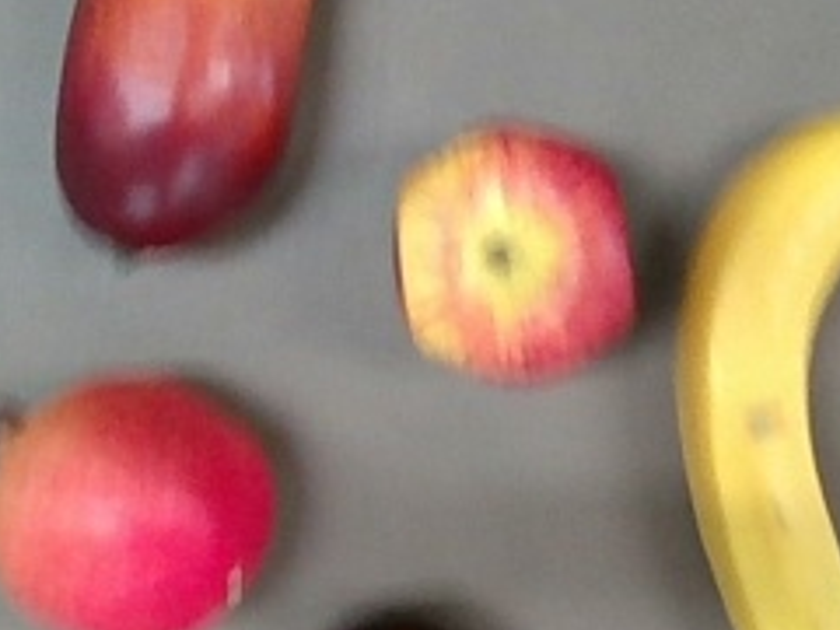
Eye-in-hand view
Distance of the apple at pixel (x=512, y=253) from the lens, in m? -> 0.354 meters.
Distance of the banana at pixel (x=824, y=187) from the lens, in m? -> 0.377 meters.
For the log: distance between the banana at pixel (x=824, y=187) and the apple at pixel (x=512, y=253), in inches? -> 3.6 inches.
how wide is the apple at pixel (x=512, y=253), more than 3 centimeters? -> Yes.
